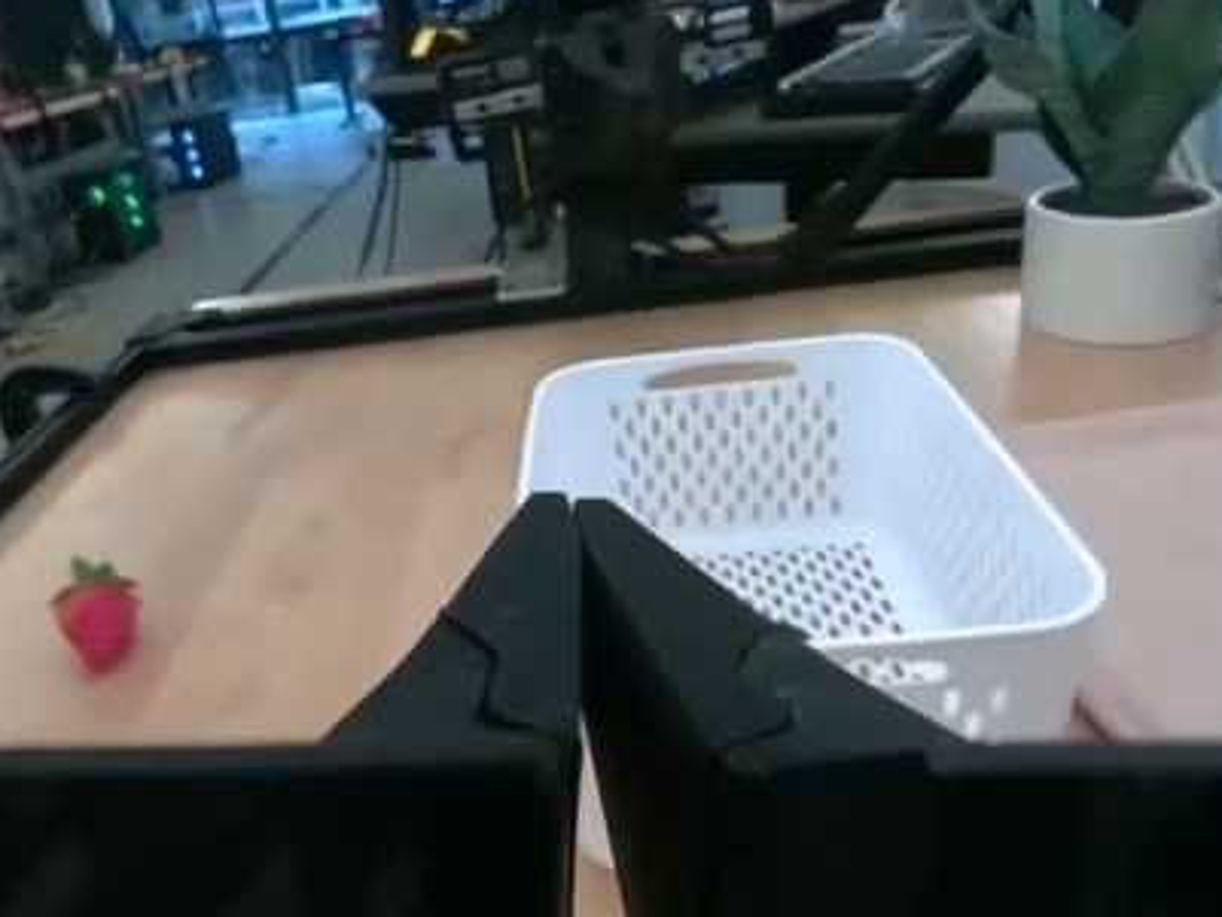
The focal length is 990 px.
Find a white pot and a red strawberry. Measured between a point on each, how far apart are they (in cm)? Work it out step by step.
White pot: at (1116, 272), depth ≈ 52.0 cm
Red strawberry: at (95, 601), depth ≈ 40.1 cm
Gap in the image plane ≈ 51.5 cm
Depth gap = 52.0 - 40.1 = 11.9 cm
Distance = √(gap in the image plane² + depth gap²) = √(51.5² + 11.9²) = 52.9 cm
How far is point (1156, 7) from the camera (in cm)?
47.1
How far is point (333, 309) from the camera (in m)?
0.778
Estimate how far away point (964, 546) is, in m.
0.317
